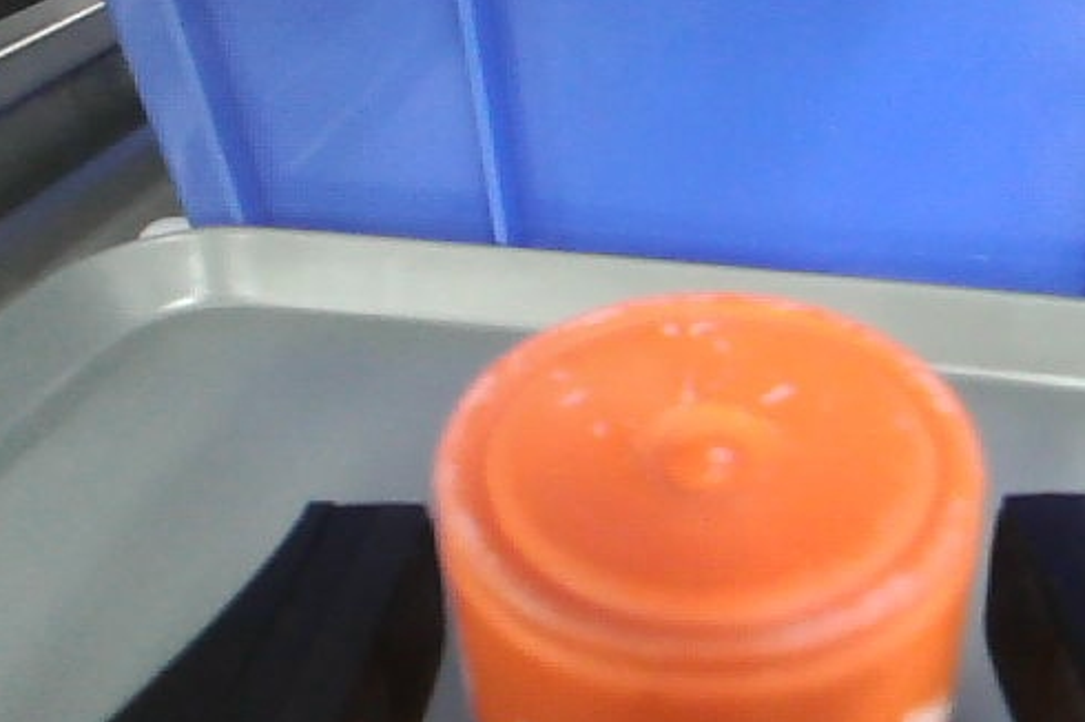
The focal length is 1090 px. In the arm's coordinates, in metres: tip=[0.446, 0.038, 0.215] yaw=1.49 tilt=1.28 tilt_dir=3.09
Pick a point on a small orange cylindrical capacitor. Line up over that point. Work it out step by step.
Small orange cylindrical capacitor: pixel (711, 530)
Going straight down, the gripper lands at: (700, 542)
Offset right in the picture ≈ 0.003 m
Offset up in the picture ≈ -0.021 m
Picture right, in the arm's axes = (cos(yaw), sin(yaw)) = (cos(1.49), sin(1.49)) = (0.081, 0.997)
Picture up, in the arm's axes = (-sin(yaw), cos(yaw)) = (-0.997, 0.081)
Move = offset right × picture right + offset up × picture up = 0.003 × (0.081, 0.997) + (-0.021) × (-0.997, 0.081) = (0.021, 0.001) m
New position = tip + move = (0.446, 0.038) + (0.021, 0.001) = (0.467, 0.039) m
Length of the move = √(0.021² + 0.001²) = 0.021 m
Lined up before moving (within 0.02 m)? 0.021 ≥ 0.02, so no
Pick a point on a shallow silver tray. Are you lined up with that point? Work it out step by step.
Shallow silver tray: pixel (260, 351)
Going straight down, the gripper lands at: (700, 542)
Offset right in the picture ≈ -0.104 m
Offset up in the picture ≈ 0.110 m
Picture right, in the arm's axes = (cos(yaw), sin(yaw)) = (cos(1.49), sin(1.49)) = (0.081, 0.997)
Picture up, in the arm's axes = (-sin(yaw), cos(yaw)) = (-0.997, 0.081)
Move = offset right × picture right + offset up × picture up = -0.104 × (0.081, 0.997) + 0.110 × (-0.997, 0.081) = (-0.118, -0.095) m
New position = tip + move = (0.446, 0.038) + (-0.118, -0.095) = (0.328, -0.057) m
Length of the move = √((-0.118)² + (-0.095)²) = 0.151 m
Lined up (within 0.02 m)? 0.151 ≥ 0.02, so no
